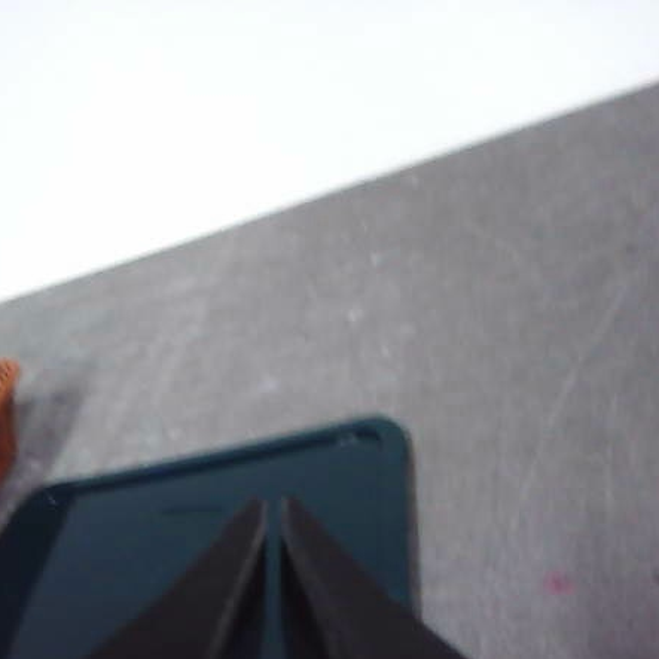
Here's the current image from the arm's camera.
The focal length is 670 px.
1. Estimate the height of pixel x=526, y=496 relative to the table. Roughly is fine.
It's 0 inches up.
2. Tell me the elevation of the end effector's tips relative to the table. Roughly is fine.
The drop is 7 inches.
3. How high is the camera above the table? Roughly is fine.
The camera is at 10 inches.
